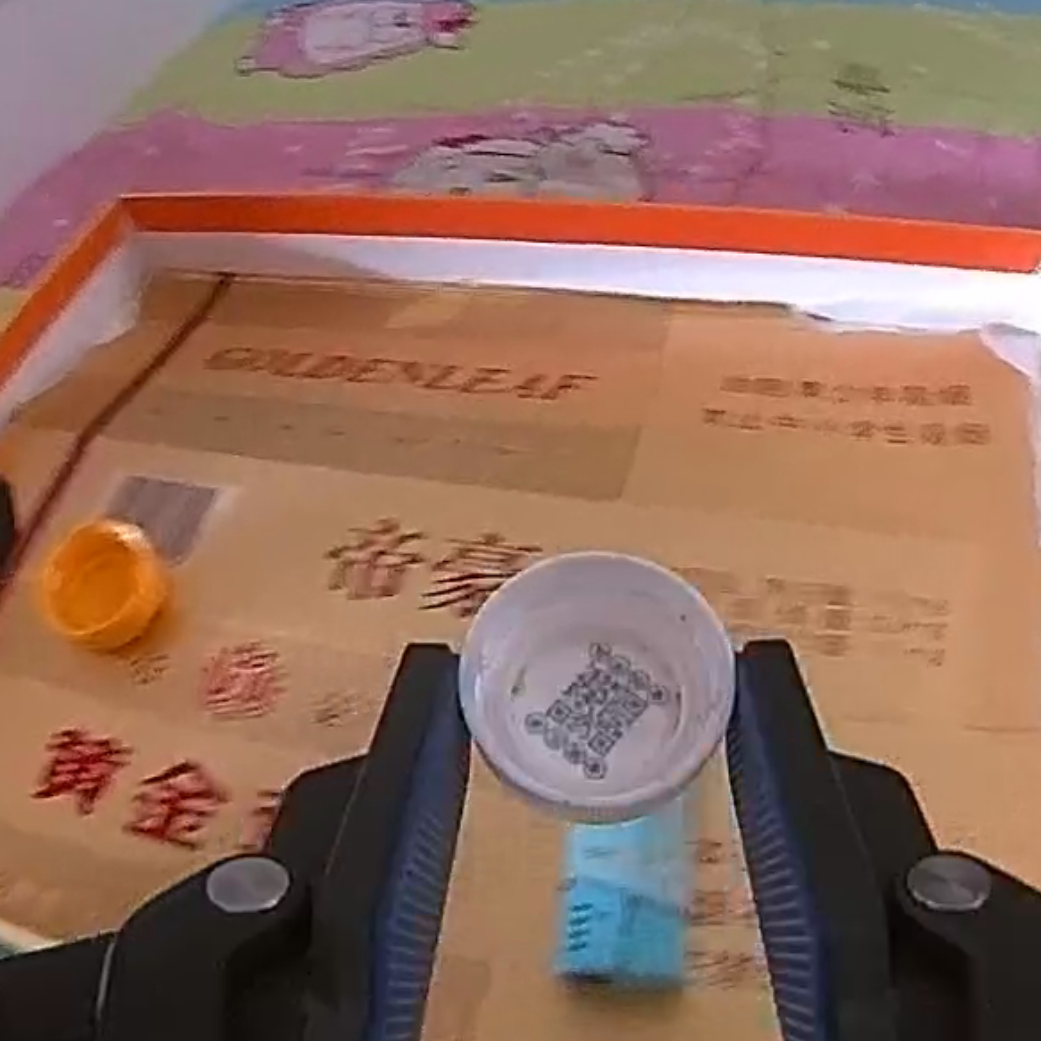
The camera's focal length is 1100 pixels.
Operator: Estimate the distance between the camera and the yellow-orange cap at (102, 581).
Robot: 9.5 inches
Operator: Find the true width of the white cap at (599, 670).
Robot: 1.2 inches
